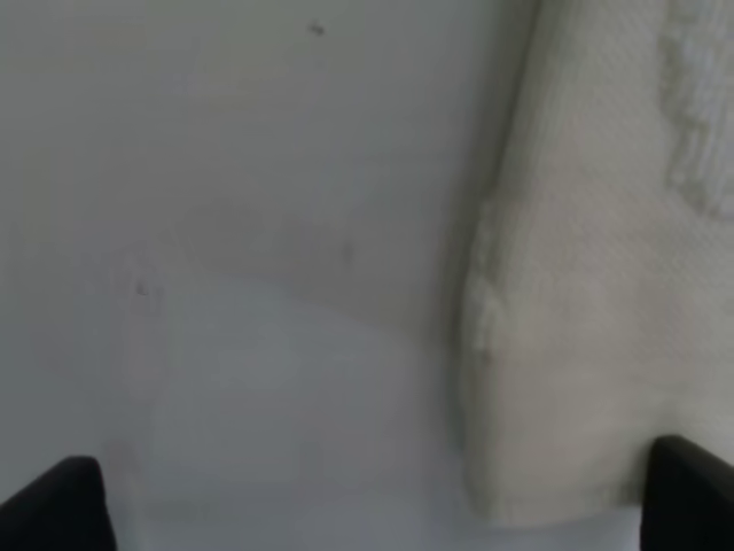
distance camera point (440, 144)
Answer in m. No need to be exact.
0.10
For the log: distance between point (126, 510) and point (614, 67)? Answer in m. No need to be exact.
0.10
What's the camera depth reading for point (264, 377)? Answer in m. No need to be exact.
0.11
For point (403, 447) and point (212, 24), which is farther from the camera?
point (403, 447)
